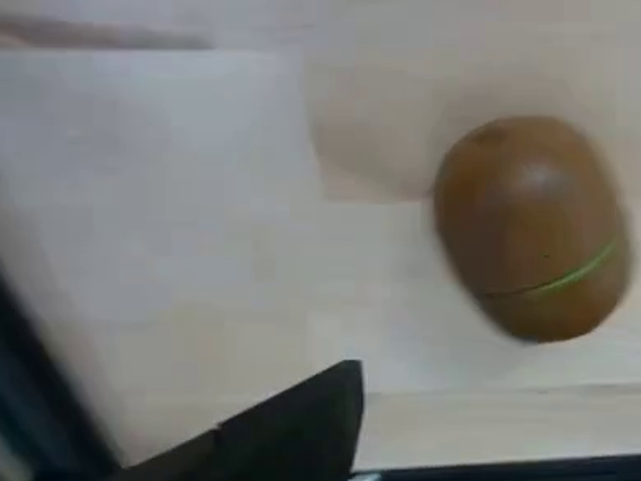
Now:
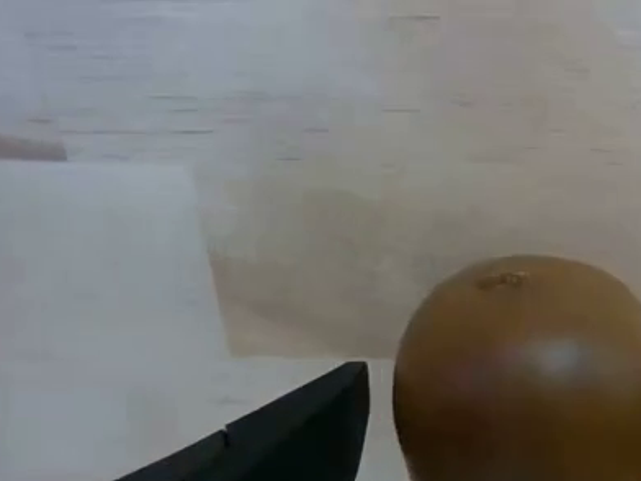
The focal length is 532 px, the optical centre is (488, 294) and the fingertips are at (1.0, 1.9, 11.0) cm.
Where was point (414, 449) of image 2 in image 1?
[447, 245]
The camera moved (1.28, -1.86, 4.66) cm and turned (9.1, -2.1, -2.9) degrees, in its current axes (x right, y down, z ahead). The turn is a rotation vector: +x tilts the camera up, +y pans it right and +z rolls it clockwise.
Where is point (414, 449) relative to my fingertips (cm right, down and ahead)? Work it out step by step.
Same point in image 1: (447, 245)
Lens distortion: small
Corrected for the turn = (447, 245) rotated by (-9.1, 2.1, 2.9) degrees = (467, 328)
Shift in y = 328 - 449 = -121 px
Pixels from centre = 328 - 294 = 34 px
Depth = (focal length * move down - pixels from centre * move ahead) / shift = (532 * (-1.86) - 34 * 4.66) / (-121) = (-989.52 - 158.44) / (-121) = -1147.96 / (-121) = 9.5 cm
Right of the camera = (x - centre x) * depth / focal length = (414 - 488) * 9.5 / 532 = -1.3 cm
Down from the camera = (y - centre y) * depth / focal length = (449 - 294) * 9.5 / 532 = 2.8 cm
Offset = (right, down, depth) - fingertips = (-1.3, 2.8, 9.5) - (1.0, 1.9, 11.0) = (-2.3, 0.9, -1.5) cm
Would closing now pinch that exact spot? maybe
